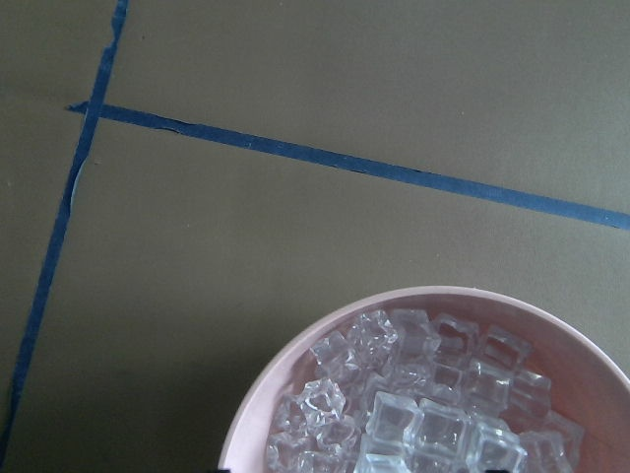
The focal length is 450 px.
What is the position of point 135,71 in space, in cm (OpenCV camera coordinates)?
(-12.8, -11.6, 32.3)

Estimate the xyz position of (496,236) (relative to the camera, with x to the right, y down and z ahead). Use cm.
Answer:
(11.8, 0.1, 29.8)

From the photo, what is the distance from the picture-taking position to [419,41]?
0.312m

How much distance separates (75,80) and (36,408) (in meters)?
0.230

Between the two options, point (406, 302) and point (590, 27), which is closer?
point (406, 302)

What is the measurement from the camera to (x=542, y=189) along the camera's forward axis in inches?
11.78

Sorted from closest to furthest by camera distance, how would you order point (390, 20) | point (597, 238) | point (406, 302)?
point (406, 302) → point (597, 238) → point (390, 20)

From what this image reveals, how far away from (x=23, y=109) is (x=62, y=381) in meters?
0.194

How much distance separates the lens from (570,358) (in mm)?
219

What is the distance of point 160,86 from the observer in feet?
1.052

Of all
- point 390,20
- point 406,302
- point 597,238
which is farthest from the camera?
point 390,20

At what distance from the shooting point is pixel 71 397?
1.009ft

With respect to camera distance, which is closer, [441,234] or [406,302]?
[406,302]

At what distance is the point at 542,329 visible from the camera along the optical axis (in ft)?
0.703

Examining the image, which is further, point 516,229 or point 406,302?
point 516,229

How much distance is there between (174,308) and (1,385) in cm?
13.2

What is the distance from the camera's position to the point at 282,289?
30.5 centimetres

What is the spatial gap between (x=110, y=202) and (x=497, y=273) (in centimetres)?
26.6

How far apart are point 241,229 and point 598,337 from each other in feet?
0.792

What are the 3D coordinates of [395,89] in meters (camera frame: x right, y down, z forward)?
(0.054, -0.099, 0.311)

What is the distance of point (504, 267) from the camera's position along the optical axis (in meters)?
0.296

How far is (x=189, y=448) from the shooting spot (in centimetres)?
30.0

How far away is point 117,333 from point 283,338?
0.373ft
